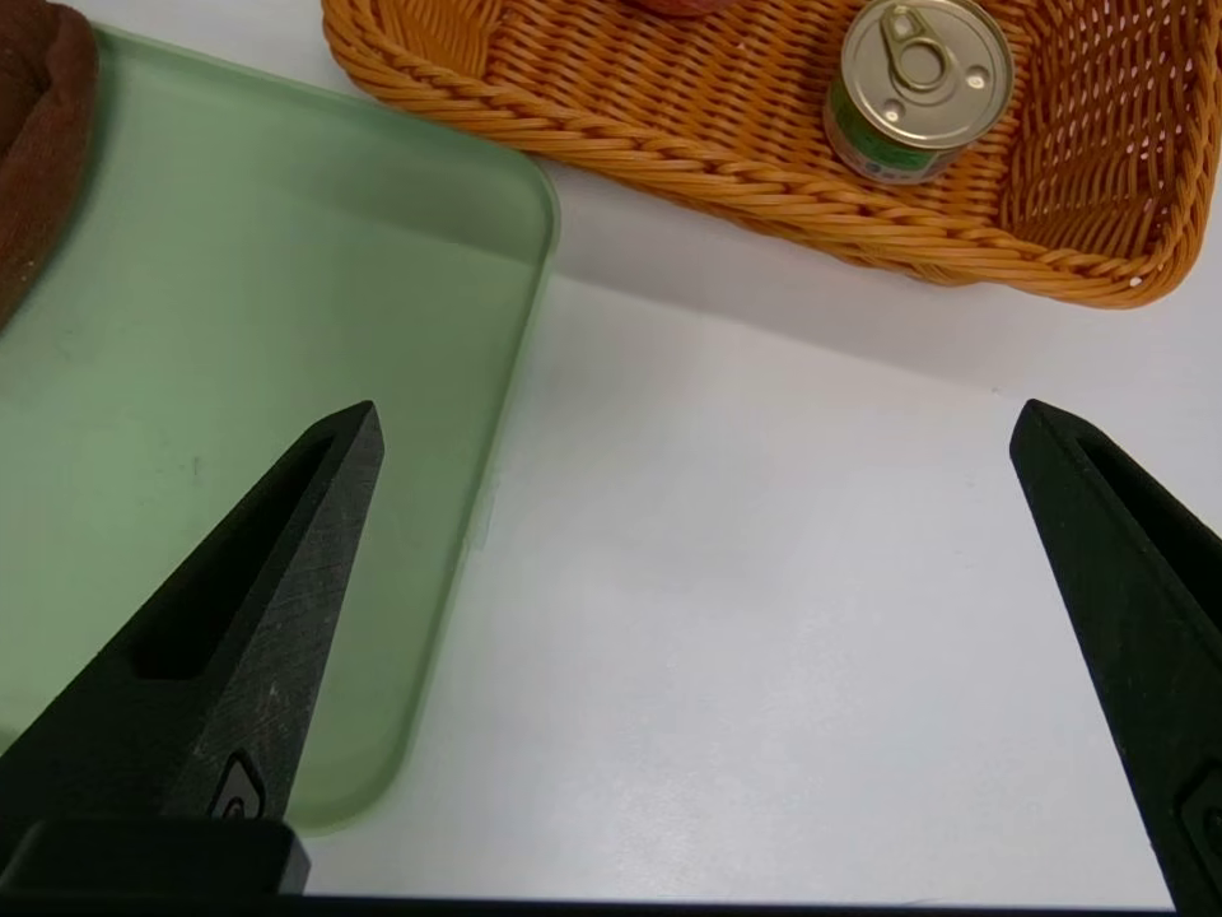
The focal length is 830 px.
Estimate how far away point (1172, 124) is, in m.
0.282
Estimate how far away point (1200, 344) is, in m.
0.366
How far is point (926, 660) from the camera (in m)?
0.330
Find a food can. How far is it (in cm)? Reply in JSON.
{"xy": [918, 97], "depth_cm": 31.0}
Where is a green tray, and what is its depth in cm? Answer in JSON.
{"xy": [295, 271], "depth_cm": 32.4}
